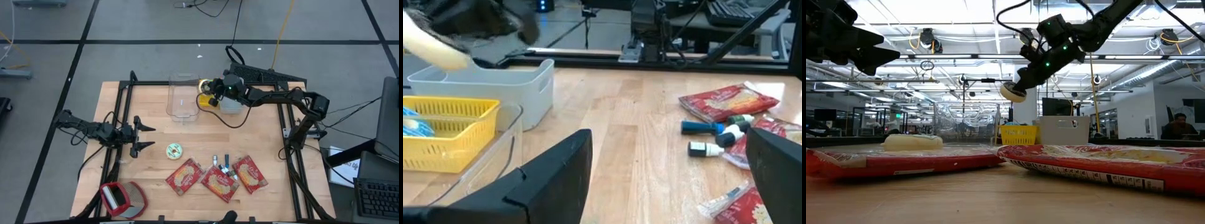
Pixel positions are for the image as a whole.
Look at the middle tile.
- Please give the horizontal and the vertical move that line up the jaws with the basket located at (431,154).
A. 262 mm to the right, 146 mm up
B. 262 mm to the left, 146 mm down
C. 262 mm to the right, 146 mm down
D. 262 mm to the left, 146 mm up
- B.
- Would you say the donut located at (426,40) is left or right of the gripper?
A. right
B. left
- B.
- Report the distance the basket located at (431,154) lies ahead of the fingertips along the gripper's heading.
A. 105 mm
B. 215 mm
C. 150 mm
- B.
